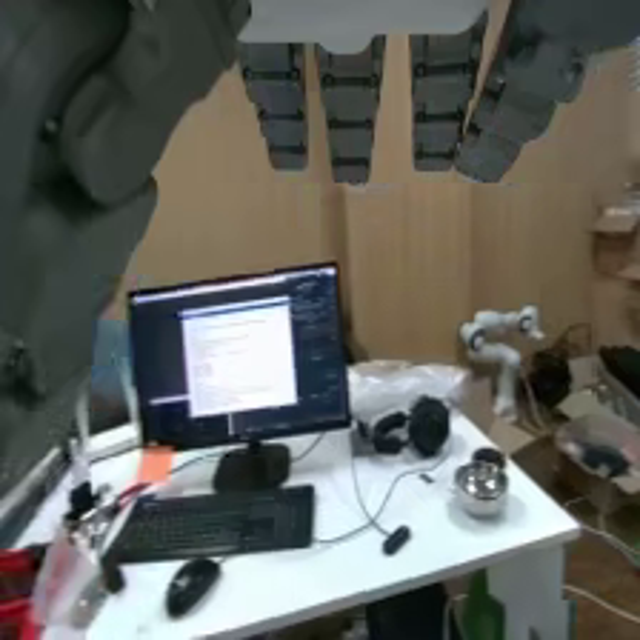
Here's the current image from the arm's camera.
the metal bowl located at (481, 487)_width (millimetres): 107
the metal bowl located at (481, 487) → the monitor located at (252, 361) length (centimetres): 58.6
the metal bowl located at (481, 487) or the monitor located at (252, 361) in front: metal bowl
